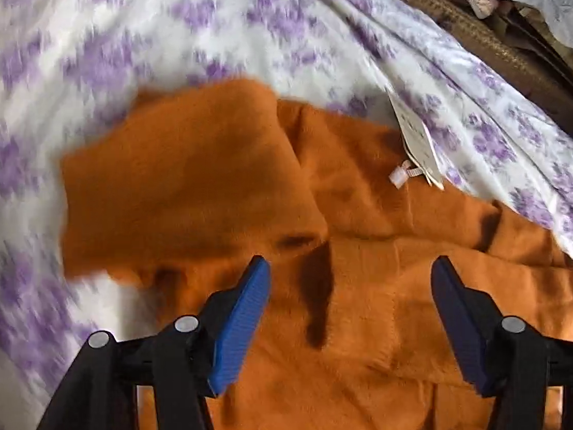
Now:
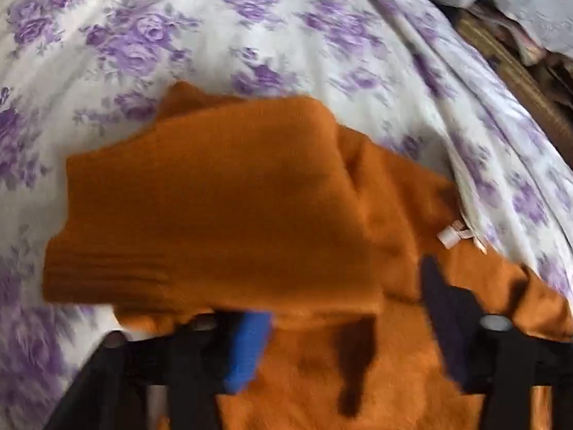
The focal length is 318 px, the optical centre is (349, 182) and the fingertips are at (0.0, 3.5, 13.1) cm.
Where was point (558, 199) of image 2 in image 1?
[523, 135]
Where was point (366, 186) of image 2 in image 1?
[312, 144]
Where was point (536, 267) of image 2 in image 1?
[510, 202]
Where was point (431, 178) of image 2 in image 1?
[374, 128]
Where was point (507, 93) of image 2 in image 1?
[453, 44]
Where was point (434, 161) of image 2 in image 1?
[379, 114]
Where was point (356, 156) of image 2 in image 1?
[298, 120]
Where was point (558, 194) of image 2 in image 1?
[523, 130]
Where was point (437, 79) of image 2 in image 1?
[377, 43]
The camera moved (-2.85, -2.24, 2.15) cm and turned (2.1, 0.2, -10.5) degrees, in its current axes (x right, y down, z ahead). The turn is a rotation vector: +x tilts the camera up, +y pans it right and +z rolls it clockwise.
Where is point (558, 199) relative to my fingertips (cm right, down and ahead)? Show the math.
Match in image 1: (523, 135)
Lens distortion: too large to triangulate
Estimated depth ≈ 27.4 cm
Right of the camera ≈ 21.3 cm
Down from the camera ≈ 1.7 cm
From the fingertips = (right, down, depth) − fingertips = (21.3, 1.7, 27.4) − (0.0, 3.5, 13.1) = (21.3, -1.8, 14.3) cm
Is that point where the fingertips would close? no
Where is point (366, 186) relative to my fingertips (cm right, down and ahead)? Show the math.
Match in image 1: (312, 144)
Lens distortion: small
Corrected for the turn = (312, 144) rotated by (-2.1, -0.2, 10.5) degrees = (317, 150)
Disparity in x = 317 − 366 = -49 px
Pixels from centre = 317 − 349 = -32 px
Depth = (focal length × move right − pixels from centre × move ahead) / disparity = (318 × (-2.85) − (-32) × 2.15) / (-49) = (-906.3 − (-68.8)) / (-49) = -837.5 / (-49) = 17.1 cm
Right of the camera = (x − centre x) × depth / focal length = (366 − 349) × 17.1 / 318 = 0.9 cm
Down from the camera = (y − centre y) × depth / focal length = (186 − 182) × 17.1 / 318 = 0.2 cm
From the fingertips = (right, down, depth) − fingertips = (0.9, 0.2, 17.1) − (0.0, 3.5, 13.1) = (0.9, -3.3, 4.0) cm
Is that point where the fingertips would close? no
